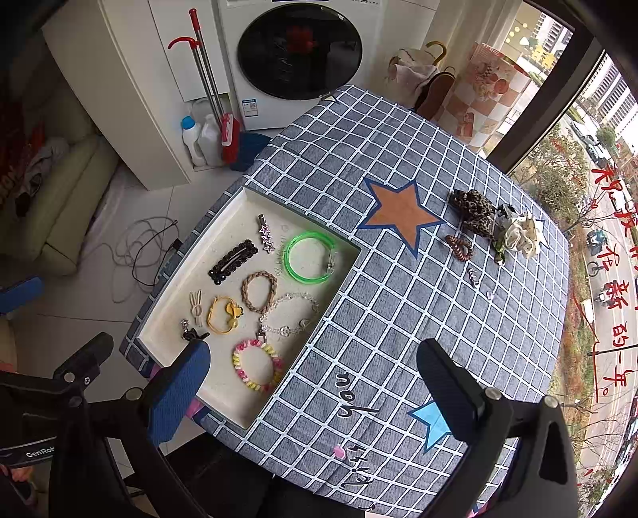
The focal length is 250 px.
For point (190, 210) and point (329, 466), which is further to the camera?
point (190, 210)

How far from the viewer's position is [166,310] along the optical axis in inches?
12.99

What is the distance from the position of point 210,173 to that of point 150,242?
0.461 metres

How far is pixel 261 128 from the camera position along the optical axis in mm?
1166

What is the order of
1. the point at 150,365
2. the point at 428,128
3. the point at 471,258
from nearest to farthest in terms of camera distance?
1. the point at 150,365
2. the point at 471,258
3. the point at 428,128

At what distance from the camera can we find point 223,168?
3.711 ft

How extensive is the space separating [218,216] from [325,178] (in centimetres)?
18.9

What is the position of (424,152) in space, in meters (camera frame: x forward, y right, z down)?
(0.431, 0.233, -0.250)

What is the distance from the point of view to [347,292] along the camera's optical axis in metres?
0.345

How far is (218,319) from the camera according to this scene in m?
0.331

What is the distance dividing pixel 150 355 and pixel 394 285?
1.234 ft

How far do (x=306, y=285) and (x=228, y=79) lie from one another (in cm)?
109.2

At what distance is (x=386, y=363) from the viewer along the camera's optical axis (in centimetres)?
31.7

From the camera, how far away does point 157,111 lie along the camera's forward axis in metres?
0.722

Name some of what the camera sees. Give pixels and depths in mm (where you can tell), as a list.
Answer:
- brown coil tie [459,247]
- white scrunchie [522,233]: 322 mm
- green bangle [312,257]
- pink-yellow coil band [257,365]
- window [589,199]
- silver chain bracelet [289,314]

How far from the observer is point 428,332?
33.1cm

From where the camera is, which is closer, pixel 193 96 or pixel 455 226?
pixel 455 226

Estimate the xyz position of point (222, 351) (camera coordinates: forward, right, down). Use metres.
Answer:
(0.319, -0.128, 0.112)
